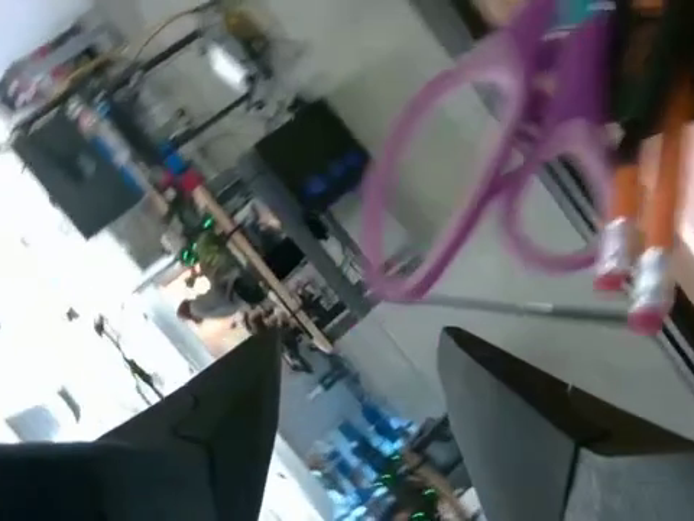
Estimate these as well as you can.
**Question:** Which has the larger depth value, the point at (292,332) or the point at (404,388)?
Options: the point at (404,388) | the point at (292,332)
**Answer:** the point at (404,388)

**Question:** Give the depth of the point at (258,261) relative to the camera.
Options: 390 cm | 248 cm | 158 cm | 100 cm
**Answer:** 248 cm

**Question:** Work out which of the point at (356,177) and the point at (353,239) is closer to the camera.
Options: the point at (356,177) | the point at (353,239)
**Answer:** the point at (356,177)

**Question:** How far does the point at (356,177) sit from the point at (258,261)?
Options: 68 cm | 38 cm
**Answer:** 68 cm

**Question:** Quick one: depth of the point at (317,80)?
Options: 26 cm | 112 cm | 54 cm | 231 cm
**Answer:** 231 cm

**Question:** Taking depth into account, what's the distance between the point at (412,220) and the point at (317,80)?
Options: 86 cm | 43 cm
**Answer:** 86 cm

**Question:** Estimate, in the real 3D scene, the distance from the point at (404,388) to the point at (353,239).
Options: 298 cm | 145 cm
**Answer:** 145 cm

